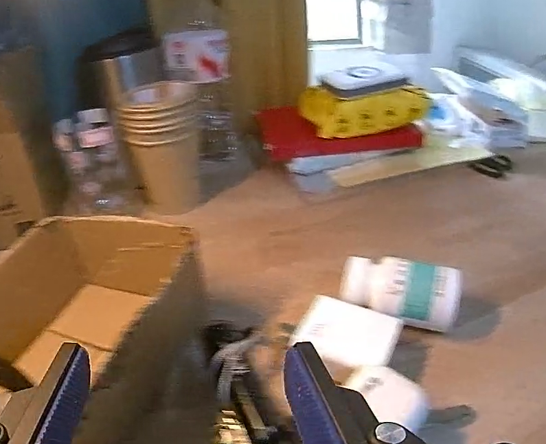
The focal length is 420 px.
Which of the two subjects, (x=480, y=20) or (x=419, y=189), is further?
(x=480, y=20)

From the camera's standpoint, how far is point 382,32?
6.913 feet

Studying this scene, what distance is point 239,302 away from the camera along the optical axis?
0.999ft

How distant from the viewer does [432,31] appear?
210.2 cm

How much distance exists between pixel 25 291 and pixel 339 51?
2.23 metres

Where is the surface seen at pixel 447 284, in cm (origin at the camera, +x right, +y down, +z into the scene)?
(11.3, 3.8, 25.3)

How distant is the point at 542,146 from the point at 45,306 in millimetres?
615

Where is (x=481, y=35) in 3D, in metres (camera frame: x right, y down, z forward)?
(1.288, -1.085, 2.135)

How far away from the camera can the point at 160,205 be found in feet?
1.31

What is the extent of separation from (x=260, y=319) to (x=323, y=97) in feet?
0.87

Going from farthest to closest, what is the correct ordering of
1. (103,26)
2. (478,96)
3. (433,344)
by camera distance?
(478,96) → (103,26) → (433,344)

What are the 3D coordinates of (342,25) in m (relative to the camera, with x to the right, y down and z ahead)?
(0.426, -1.082, 2.168)

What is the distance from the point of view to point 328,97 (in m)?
0.44

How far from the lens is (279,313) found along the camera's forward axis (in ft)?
0.97

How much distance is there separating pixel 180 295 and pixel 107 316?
8.6cm

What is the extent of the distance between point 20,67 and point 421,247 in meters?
0.39

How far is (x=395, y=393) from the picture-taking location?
19.4 centimetres

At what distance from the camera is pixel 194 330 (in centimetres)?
27.0

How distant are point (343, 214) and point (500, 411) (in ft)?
0.74

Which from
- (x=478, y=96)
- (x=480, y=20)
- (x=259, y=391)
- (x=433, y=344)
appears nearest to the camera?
(x=259, y=391)

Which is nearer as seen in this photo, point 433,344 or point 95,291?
point 433,344

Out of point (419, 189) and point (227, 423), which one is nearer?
point (227, 423)

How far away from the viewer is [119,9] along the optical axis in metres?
0.39
